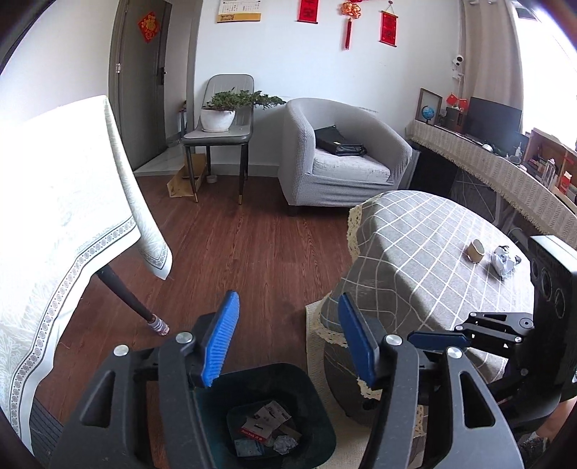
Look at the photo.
[request] Where along the depth axis is the low round table at column 433, row 260, counting from the camera?
A. 0.27m
B. 0.55m
[reply] A
[request] Is point column 421, row 174 less than 4m away from where the picture was taken?
A. No
B. Yes
[reply] B
[request] The low round table at column 433, row 260 is how far from the small paper roll at column 476, row 250?
A. 0.10m
B. 0.22m
[reply] A
[request] Need depth of point column 374, row 64 from the camera.
A. 1.72m
B. 1.18m
[reply] B
[request] Depth to the grey armchair at column 339, row 155, please.
A. 1.21m
B. 1.77m
[reply] A
[request] Quick one: the small paper roll at column 476, row 250 nearer the lens than the potted plant at column 224, row 108?
A. No
B. Yes
[reply] B
